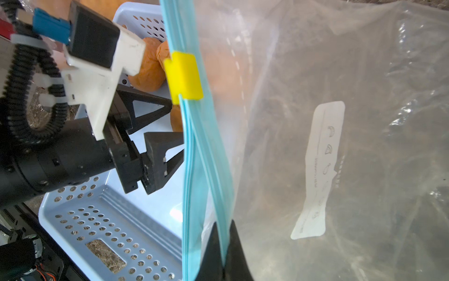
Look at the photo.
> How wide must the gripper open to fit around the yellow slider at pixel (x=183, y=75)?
15 mm
